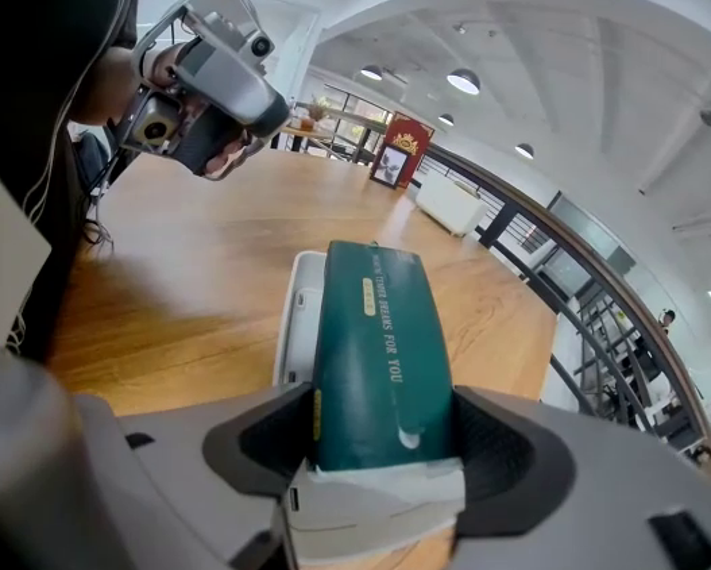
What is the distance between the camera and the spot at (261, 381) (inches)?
About 6.8 in.
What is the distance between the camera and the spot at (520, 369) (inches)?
About 10.4 in.
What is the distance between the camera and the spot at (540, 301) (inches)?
About 20.2 in.
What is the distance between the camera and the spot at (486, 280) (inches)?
About 18.3 in.
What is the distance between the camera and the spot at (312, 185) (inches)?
About 22.7 in.
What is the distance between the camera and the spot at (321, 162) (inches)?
About 32.4 in.
